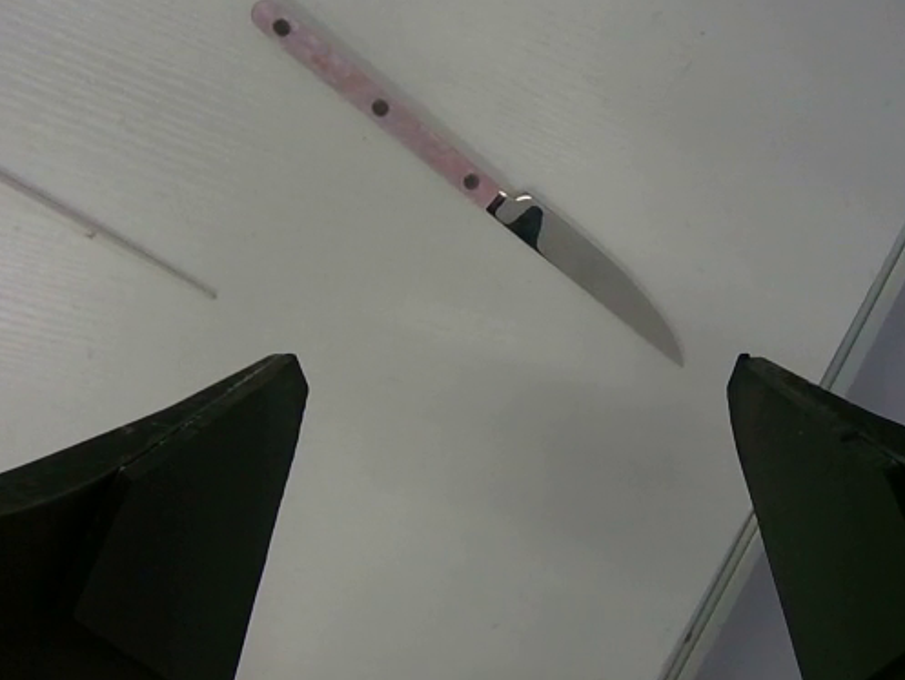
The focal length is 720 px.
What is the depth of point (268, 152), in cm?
28.2
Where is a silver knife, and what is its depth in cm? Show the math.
Position in the image: (523, 214)
Edges: (258, 3), (673, 333)
Size in pixels = √((673 - 258)² + (333 - 3)²) = 530 px
True size ≈ 22.2 cm
Depth = focal length · true size / size in pixels = 720 · 22.2 / 530 = 30.2 cm
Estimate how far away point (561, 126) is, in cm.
29.8
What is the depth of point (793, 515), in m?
0.114
